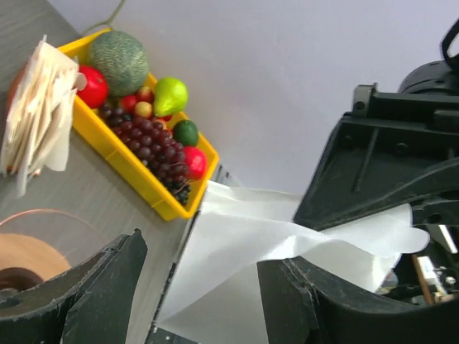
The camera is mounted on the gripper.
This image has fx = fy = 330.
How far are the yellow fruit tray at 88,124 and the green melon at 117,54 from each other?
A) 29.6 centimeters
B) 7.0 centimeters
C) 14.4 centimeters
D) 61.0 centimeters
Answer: C)
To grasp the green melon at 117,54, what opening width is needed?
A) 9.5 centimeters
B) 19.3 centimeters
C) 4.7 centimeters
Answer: A)
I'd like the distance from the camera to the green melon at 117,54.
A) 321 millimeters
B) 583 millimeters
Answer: B)
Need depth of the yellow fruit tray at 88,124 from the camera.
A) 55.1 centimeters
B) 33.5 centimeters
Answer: A)
